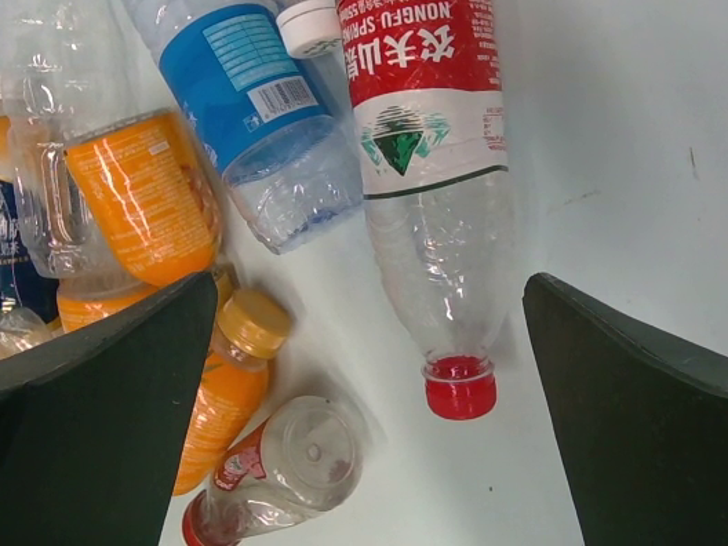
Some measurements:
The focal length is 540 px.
Should a stitched panorama frame go on the right or left edge to reveal more space on the side of the gripper opposite the blue-labelled bottle at 270,135?
Right.
With image rows numbered from the top starting at zero, is the row number of the blue-labelled bottle at 270,135 larger than that of the smooth round orange bottle at 251,331?
No.
